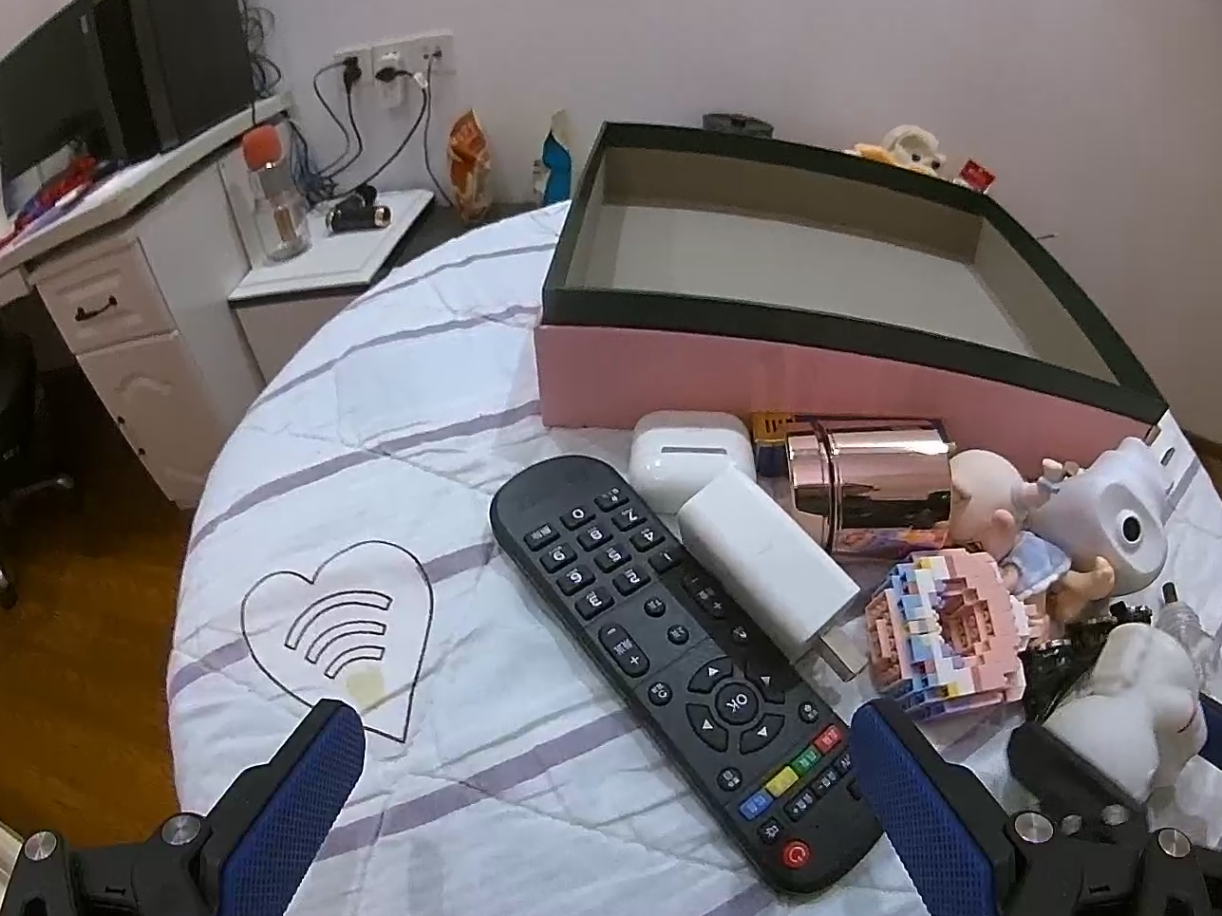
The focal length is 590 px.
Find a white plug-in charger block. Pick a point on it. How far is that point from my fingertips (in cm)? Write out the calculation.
Where the fingertips would meet: at (599, 687), depth ~ 13.1 cm
White plug-in charger block: at (744, 538), depth ~ 14.8 cm
Forward = object depth - fingertip depth = 14.8 - 13.1 = 1.7 cm
Right of the fingertips ~ 3.7 cm
Down from the fingertips ~ -3.4 cm
Straight-line distance = sqrt(forward**2 + right**2 + down**2) = sqrt(1.7**2 + 3.7**2 + (-3.4)**2) = 5.3 cm
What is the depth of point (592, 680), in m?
0.16
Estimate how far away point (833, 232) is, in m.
0.34
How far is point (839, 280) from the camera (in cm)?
29.3
